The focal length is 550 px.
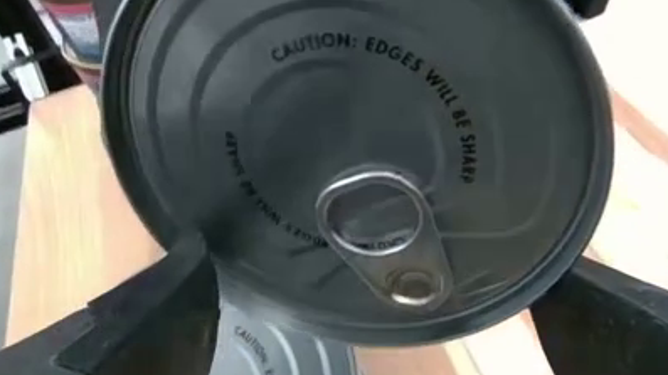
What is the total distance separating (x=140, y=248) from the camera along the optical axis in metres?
0.46

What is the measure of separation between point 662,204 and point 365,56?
0.43m

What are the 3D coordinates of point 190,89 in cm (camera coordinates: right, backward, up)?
(-2.4, -9.0, 1.6)

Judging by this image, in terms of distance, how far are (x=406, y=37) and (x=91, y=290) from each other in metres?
0.42

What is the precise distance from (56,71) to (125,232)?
0.22 meters

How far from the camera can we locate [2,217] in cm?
150.3

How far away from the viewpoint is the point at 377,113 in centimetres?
8.6

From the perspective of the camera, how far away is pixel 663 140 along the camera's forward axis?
1.555ft

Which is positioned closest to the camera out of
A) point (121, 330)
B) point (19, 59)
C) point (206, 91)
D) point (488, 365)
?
point (121, 330)

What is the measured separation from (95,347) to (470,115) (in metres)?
0.06

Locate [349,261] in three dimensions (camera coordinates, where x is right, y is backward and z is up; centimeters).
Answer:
(0.3, -9.6, -1.3)

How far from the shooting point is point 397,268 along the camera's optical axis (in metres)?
0.09

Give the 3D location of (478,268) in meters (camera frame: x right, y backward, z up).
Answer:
(0.025, -0.095, -0.014)

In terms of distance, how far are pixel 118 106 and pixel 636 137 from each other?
19.35 inches

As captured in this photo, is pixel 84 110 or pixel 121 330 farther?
pixel 84 110

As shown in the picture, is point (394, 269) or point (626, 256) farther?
point (626, 256)

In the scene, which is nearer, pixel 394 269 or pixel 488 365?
pixel 394 269

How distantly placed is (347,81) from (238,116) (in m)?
0.02

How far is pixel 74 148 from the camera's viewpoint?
0.55 m

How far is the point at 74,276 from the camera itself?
17.64 inches

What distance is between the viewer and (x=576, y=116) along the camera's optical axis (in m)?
0.08

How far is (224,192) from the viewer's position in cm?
9.9

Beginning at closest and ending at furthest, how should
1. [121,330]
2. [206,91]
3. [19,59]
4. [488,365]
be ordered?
[121,330], [206,91], [488,365], [19,59]
